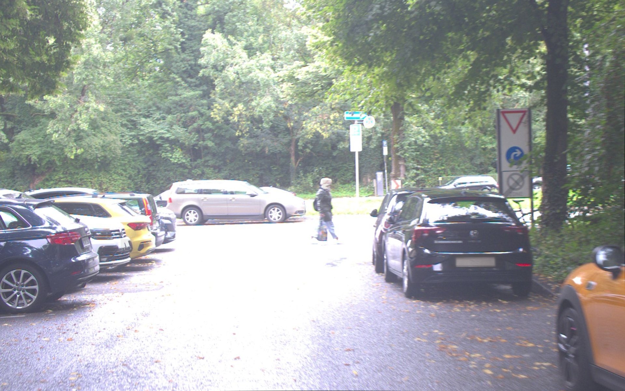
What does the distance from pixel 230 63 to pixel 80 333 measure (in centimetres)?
6007

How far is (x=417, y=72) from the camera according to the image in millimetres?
21220

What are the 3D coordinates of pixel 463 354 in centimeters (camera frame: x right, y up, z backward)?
(134, -141, -975)

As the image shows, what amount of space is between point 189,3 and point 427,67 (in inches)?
2189

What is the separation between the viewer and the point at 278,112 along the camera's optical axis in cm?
6951

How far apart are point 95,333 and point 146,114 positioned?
216 feet

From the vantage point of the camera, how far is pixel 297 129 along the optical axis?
261 feet

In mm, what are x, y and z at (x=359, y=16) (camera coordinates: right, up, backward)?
(895, 3182, -20410)

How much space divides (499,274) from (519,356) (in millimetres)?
5016

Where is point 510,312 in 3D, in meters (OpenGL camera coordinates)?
(2.38, -1.43, -13.26)

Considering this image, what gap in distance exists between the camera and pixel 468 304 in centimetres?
1439

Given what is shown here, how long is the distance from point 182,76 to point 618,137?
65792 millimetres

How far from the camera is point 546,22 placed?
811 inches

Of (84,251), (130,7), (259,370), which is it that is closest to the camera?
(259,370)

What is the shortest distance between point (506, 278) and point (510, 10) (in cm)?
874

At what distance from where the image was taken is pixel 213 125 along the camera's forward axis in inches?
2941

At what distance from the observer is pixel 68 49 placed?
2337cm

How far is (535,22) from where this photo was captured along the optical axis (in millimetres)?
20203

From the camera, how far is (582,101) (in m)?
21.7

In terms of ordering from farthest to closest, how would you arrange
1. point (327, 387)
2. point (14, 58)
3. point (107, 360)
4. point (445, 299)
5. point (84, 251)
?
point (14, 58) > point (445, 299) > point (84, 251) > point (107, 360) > point (327, 387)

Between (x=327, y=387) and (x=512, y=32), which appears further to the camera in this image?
(x=512, y=32)

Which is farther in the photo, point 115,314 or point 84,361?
point 115,314

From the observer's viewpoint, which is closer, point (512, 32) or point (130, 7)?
point (512, 32)
